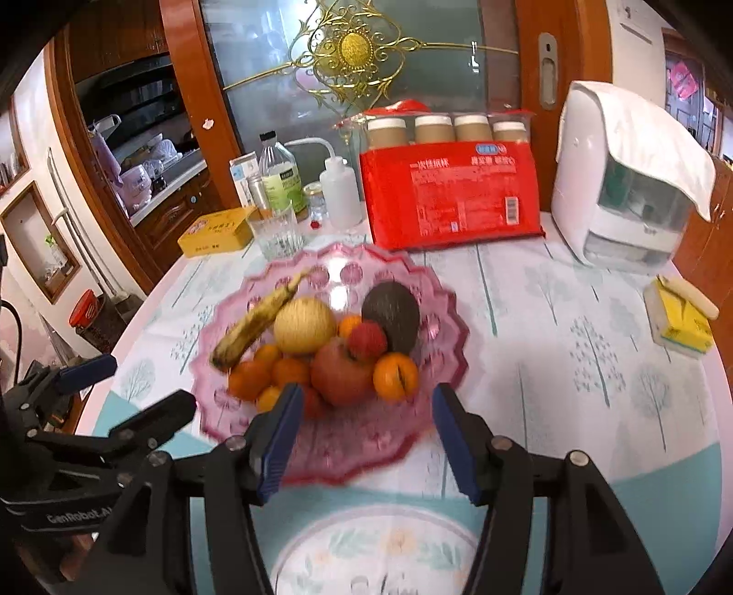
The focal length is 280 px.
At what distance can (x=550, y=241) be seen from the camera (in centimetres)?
40.1

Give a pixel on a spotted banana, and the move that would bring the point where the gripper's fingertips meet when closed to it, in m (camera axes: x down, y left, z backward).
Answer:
(256, 321), offset (-0.030, 0.121, -0.158)

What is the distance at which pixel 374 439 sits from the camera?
20.5 cm

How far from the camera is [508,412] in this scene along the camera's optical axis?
9.56 inches

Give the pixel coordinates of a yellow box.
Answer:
(677, 321)

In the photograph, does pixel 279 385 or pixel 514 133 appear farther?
pixel 514 133

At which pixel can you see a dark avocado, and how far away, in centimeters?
(391,311), 25.3 centimeters

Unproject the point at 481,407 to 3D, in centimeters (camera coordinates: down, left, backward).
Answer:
(9.2, -11.3, -25.3)

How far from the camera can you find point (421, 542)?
17.8 centimetres

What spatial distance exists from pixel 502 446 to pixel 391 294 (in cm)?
19.5

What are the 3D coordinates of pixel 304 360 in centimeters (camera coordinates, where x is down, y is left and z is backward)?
(4.7, 6.5, -28.1)

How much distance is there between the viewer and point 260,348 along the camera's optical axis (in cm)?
28.5

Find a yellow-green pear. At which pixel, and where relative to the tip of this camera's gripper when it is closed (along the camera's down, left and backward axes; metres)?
(304,324), offset (-0.027, 0.062, -0.139)

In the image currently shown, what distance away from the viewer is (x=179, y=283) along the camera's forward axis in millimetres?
473

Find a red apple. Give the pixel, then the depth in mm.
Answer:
[341,373], 240 mm

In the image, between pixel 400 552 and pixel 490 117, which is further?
pixel 490 117

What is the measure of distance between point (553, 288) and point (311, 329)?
33.0 cm

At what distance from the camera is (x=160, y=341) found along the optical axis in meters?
0.38

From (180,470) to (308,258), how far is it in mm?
308

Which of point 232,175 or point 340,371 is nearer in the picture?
point 340,371

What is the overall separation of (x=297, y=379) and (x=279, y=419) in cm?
17.7

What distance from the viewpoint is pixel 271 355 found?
0.922 ft

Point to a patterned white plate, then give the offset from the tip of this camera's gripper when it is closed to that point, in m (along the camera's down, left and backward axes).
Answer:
(380, 554), offset (0.168, -0.010, -0.046)
